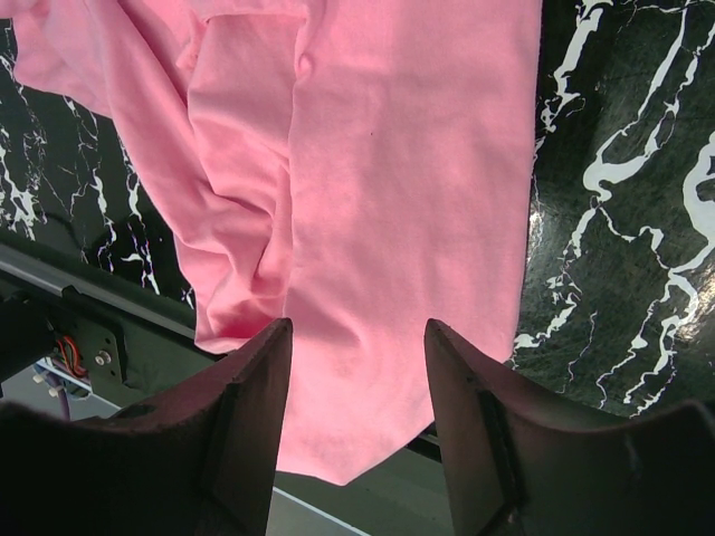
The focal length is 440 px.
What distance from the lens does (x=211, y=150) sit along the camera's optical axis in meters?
0.251

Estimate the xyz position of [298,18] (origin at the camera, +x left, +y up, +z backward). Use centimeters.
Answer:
(3.0, 12.3, -20.9)

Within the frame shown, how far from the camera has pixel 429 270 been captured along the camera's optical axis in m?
0.210

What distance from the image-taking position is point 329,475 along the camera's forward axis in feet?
0.927

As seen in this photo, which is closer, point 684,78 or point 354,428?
point 684,78

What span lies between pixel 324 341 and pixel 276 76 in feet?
0.453

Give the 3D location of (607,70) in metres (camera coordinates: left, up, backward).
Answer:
(-0.104, 0.086, -0.183)

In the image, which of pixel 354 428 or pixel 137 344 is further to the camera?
pixel 137 344

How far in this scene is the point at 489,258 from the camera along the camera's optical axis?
0.206m

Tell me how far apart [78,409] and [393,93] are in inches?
19.40

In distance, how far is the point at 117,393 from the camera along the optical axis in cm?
43.2

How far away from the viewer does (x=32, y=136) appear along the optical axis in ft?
1.083

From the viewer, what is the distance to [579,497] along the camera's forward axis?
53 millimetres

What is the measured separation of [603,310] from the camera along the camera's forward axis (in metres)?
0.226

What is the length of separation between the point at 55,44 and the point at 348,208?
0.210 metres

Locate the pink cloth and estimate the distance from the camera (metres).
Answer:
(391, 168), 0.212 metres

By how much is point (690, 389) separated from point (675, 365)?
0.054 feet

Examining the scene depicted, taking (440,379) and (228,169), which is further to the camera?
(228,169)
